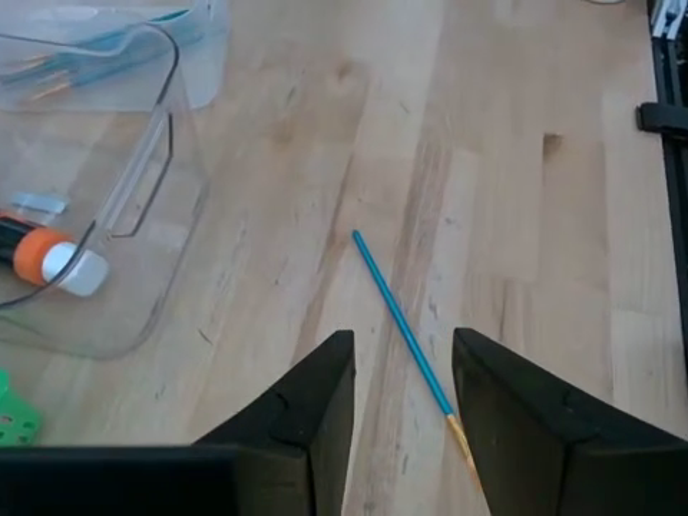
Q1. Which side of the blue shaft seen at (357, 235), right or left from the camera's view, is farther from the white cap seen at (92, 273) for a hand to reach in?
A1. Right

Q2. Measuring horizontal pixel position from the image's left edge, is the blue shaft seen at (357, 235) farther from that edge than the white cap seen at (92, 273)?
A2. Yes

